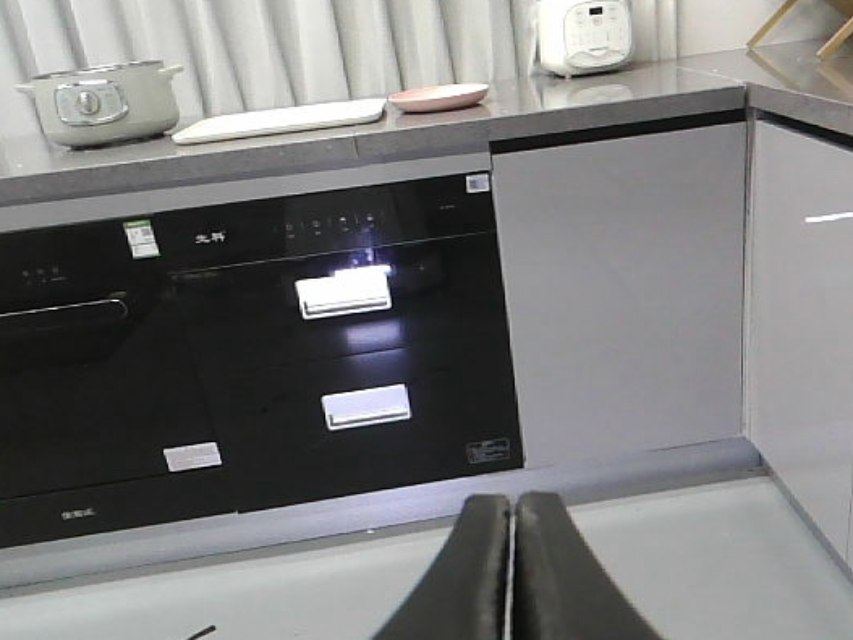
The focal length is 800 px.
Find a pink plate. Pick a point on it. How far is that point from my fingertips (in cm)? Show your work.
Where the fingertips would meet: at (515, 554), depth ≈ 12.0 cm
Pink plate: at (458, 94), depth ≈ 148.7 cm
Ahead = object depth - fingertip depth = 148.7 - 12.0 = 136.7 cm
Right of the fingertips ≈ -10.3 cm
Down from the fingertips ≈ -51.3 cm
Total distance = sqrt(ahead^2 + right^2 + down^2) = sqrt(136.7^2 + (-10.3)^2 + (-51.3)^2) = 146.4 cm
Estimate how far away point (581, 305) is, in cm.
154.5
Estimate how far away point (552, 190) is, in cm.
144.5
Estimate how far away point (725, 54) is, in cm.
188.2
